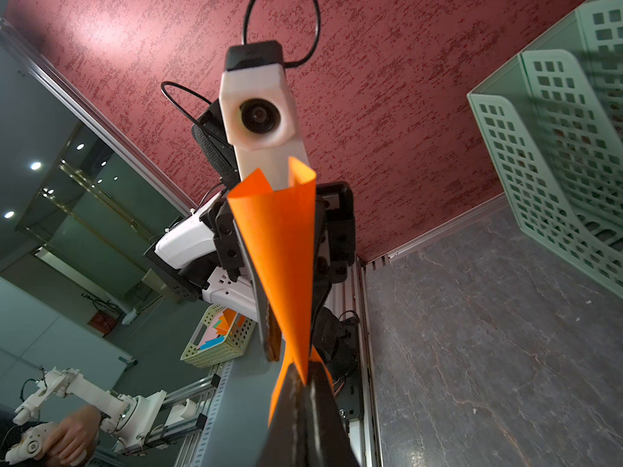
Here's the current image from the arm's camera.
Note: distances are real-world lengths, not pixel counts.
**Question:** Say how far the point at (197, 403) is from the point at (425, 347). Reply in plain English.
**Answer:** roughly 724mm

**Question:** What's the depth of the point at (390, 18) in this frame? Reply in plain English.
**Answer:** Estimated at 488mm.

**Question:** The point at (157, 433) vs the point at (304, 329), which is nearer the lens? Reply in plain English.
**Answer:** The point at (304, 329) is in front.

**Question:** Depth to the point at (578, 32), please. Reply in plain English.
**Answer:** It's roughly 374mm from the lens.

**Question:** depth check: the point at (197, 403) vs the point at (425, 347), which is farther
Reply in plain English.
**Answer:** The point at (197, 403) is further.

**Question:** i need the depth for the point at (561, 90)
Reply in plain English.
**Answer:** Depth: 351mm.

